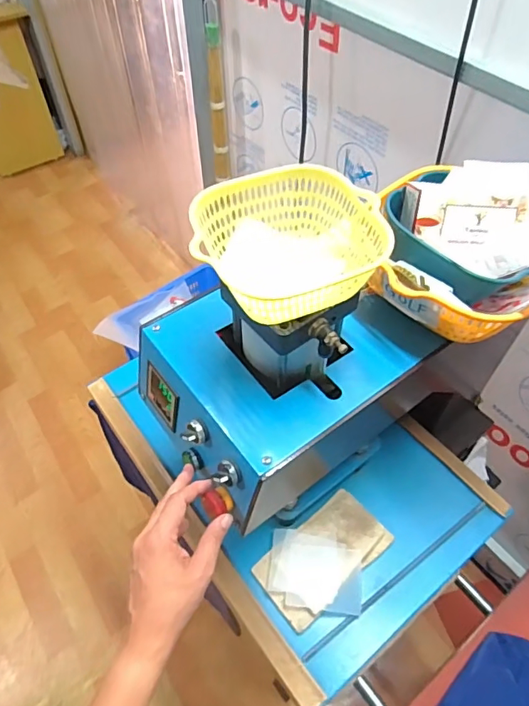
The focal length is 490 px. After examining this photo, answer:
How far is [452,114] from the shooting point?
79.8 cm

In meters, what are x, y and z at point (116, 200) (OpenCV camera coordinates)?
(-0.785, -0.805, 2.597)

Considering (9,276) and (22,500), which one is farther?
(9,276)

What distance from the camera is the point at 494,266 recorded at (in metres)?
0.56

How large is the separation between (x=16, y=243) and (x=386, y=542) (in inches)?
91.39

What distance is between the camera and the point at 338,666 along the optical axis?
61.0 centimetres

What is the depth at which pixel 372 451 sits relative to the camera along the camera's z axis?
2.395 feet

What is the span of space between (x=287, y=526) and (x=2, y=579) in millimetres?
1163

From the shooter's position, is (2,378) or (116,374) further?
(2,378)

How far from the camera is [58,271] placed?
2.23 meters

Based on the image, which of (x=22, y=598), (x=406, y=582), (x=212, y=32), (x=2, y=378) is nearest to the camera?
(x=406, y=582)

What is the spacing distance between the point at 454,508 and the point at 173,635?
457mm

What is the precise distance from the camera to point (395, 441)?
80.0 centimetres

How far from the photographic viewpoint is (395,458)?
30.72 inches

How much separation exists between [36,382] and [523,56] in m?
1.78

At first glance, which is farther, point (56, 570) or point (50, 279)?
point (50, 279)

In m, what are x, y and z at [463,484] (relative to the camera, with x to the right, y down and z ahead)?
(0.305, 0.201, 0.751)

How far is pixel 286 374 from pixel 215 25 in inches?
39.21

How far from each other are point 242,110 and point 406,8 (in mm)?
629

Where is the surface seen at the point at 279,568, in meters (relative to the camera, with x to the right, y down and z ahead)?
(0.021, 0.292, 0.665)

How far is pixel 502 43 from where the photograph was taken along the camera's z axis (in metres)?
0.70

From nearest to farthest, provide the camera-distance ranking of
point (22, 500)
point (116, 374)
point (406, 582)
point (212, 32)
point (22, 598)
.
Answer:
1. point (406, 582)
2. point (116, 374)
3. point (212, 32)
4. point (22, 598)
5. point (22, 500)

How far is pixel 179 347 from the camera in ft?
1.91
